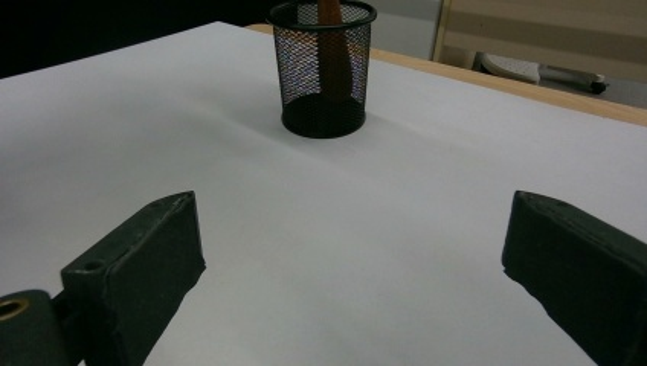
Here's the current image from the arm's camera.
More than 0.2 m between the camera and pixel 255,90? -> yes
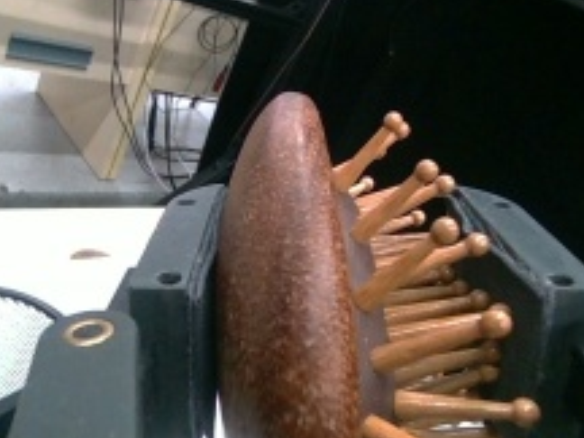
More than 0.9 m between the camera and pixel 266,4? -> yes
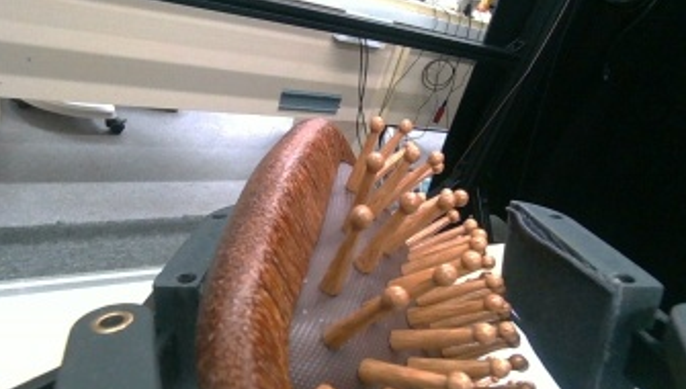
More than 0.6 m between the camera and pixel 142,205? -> yes
